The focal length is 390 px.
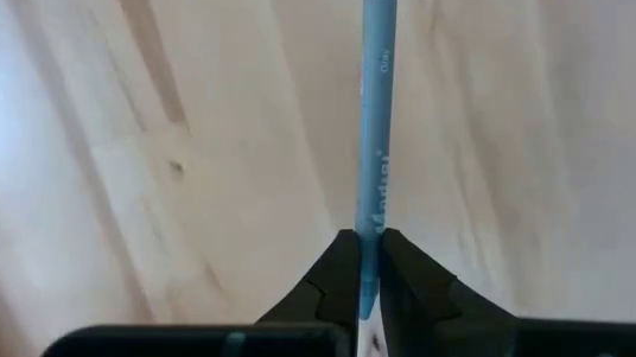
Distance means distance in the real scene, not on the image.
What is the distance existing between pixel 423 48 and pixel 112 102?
123mm

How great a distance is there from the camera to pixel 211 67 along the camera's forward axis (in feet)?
0.490

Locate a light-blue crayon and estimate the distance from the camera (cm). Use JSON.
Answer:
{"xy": [377, 108], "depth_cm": 8.7}

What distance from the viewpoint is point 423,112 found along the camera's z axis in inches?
5.61

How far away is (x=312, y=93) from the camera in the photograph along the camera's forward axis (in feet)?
0.480

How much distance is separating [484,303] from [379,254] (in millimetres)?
31

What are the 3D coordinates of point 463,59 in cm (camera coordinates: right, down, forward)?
(5.3, -4.3, 13.7)

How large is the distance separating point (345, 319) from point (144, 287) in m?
0.141

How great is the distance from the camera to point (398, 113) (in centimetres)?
14.4

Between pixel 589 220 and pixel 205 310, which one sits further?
pixel 205 310

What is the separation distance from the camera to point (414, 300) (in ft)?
0.213

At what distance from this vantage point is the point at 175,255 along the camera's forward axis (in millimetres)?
167

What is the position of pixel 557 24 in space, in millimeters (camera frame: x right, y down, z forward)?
(84, -54, 131)

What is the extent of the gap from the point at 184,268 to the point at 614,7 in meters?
0.192

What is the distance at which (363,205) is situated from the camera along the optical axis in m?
0.095

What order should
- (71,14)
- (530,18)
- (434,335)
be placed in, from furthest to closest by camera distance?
(71,14) → (530,18) → (434,335)

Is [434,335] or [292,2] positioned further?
[292,2]

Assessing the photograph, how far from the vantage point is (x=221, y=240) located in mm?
163
